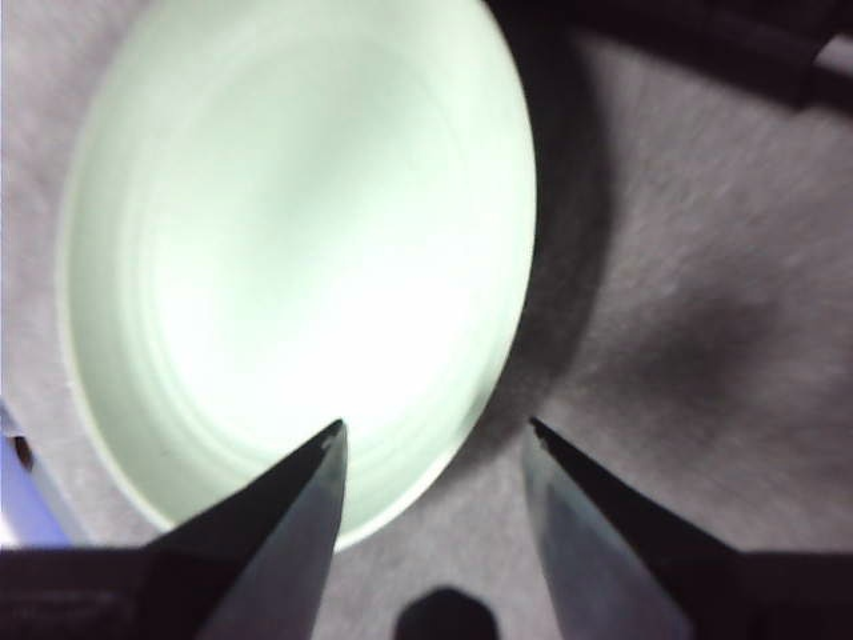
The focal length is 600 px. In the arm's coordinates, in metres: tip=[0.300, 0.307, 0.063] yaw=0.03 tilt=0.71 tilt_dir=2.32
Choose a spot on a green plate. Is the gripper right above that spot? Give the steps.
Green plate: at (295, 255)
Spot straight below the gripper: (529, 448)
Offset right in the image ~ -0.080 m
Offset up in the image ~ 0.062 m
Image right, in the arm's axes = (cos(yaw), sin(yaw)) = (cos(0.03), sin(0.03)) = (1.000, 0.030)
Image up, in the arm's axes = (-sin(yaw), cos(yaw)) = (-0.030, 1.000)
Move = offset right * image right + offset up * image up = -0.080 * (1.000, 0.030) + 0.062 * (-0.030, 1.000) = (-0.082, 0.060) m
Target = tip + move = (0.300, 0.307) + (-0.082, 0.060) = (0.218, 0.367) m
Length of the move = sqrt((-0.082)**2 + 0.060**2) = 0.102 m
Lined up (within 0.02 m)? 0.102 >= 0.02, so no
